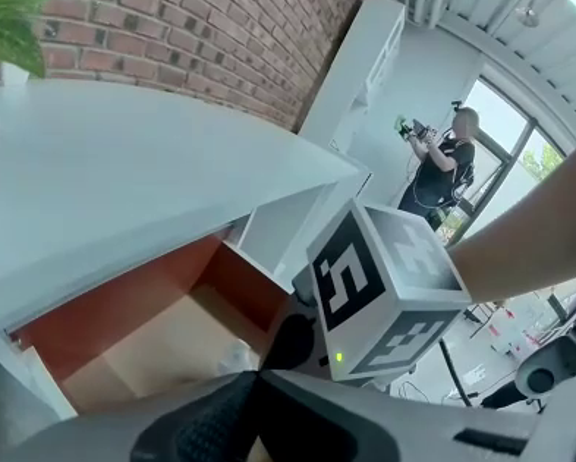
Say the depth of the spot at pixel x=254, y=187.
15.0 cm
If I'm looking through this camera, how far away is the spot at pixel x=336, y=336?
11.5 cm
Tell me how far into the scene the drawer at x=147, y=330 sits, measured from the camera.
24.7 cm
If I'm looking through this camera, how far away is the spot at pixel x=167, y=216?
7.4 cm
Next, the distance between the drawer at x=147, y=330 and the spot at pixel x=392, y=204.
299.2 cm
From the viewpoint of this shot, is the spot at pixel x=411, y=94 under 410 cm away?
yes
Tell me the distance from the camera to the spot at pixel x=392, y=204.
278.1 cm
